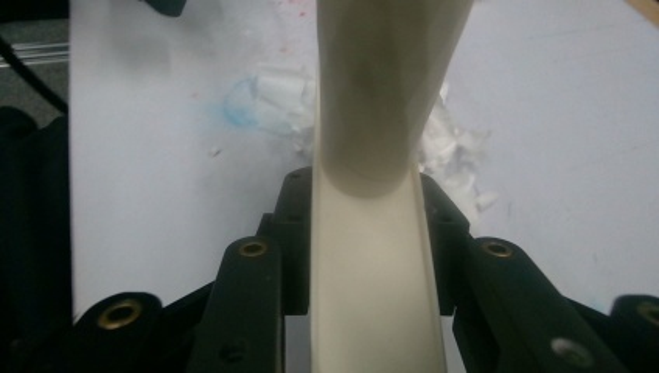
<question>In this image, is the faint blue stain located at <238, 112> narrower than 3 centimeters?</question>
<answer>Yes.</answer>
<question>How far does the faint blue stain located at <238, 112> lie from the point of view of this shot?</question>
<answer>8.0 inches.</answer>
